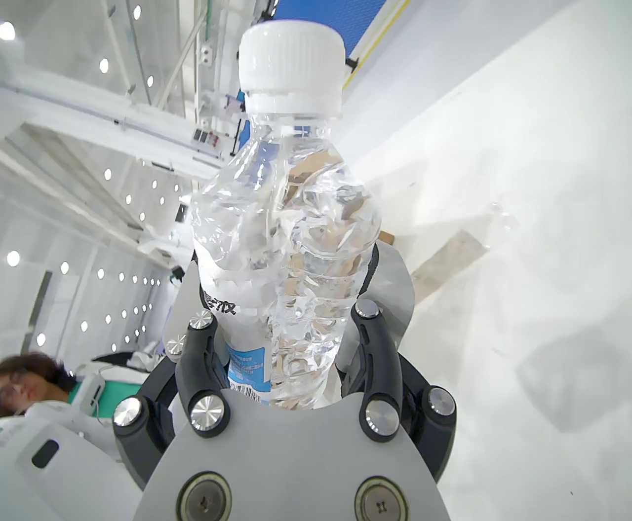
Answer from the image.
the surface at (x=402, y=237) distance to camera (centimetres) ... 40
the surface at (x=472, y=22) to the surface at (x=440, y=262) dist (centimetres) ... 186
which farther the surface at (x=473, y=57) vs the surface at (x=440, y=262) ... surface at (x=473, y=57)
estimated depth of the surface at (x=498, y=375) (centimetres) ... 22
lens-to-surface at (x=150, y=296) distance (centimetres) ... 656
